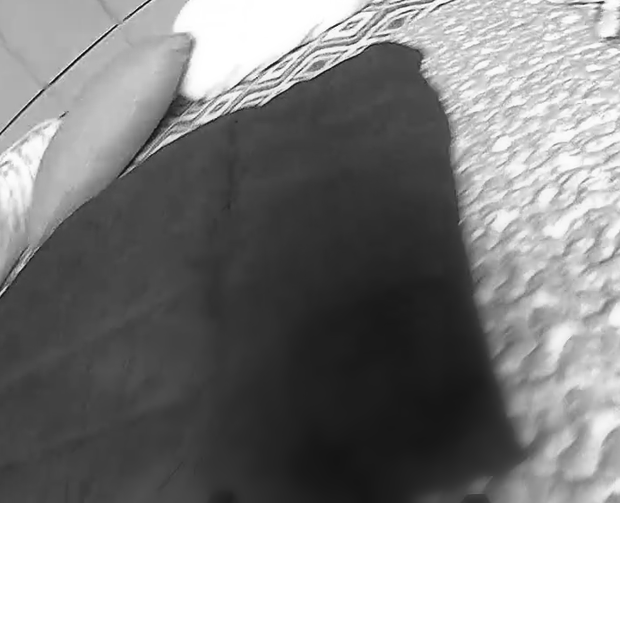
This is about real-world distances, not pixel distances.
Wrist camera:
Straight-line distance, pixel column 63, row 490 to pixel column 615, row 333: 25.4 centimetres.
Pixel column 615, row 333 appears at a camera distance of 17.9 centimetres.
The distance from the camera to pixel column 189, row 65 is 84.9 centimetres.
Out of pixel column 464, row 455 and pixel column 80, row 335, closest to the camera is pixel column 464, row 455.
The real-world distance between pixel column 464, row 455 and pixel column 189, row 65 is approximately 81.3 centimetres.
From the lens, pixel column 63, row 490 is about 22.9 centimetres away.
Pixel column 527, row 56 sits 38.8 centimetres from the camera.
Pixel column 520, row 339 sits 20.3 centimetres from the camera.
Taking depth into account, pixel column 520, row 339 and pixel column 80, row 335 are 22.5 centimetres apart.
